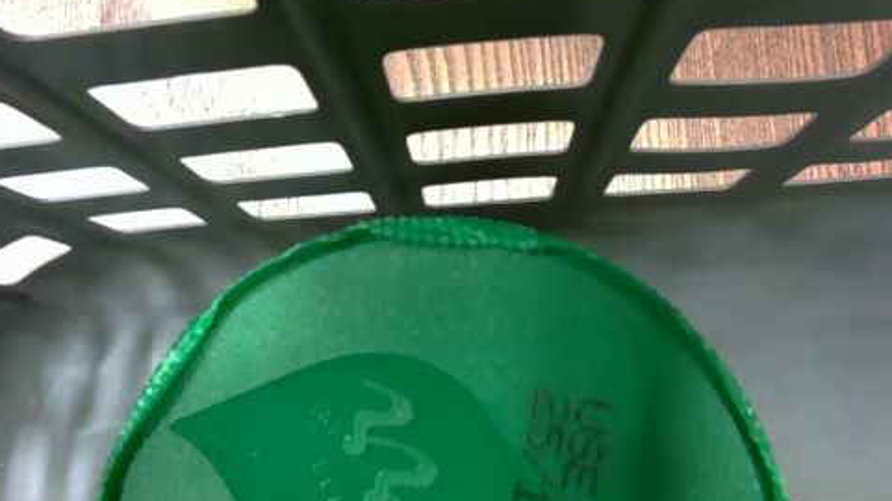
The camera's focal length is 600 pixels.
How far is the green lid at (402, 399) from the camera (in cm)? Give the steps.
Actual size ≈ 5.7 cm
Edges: (140, 399), (746, 399)
Size in pixels = 746 - 140 = 606 px
Depth = focal length × actual size / size in pixels = 600 × 5.7 / 606 = 5.6 cm
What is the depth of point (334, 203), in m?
0.116
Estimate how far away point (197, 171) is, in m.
0.097
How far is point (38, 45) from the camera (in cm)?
6.1
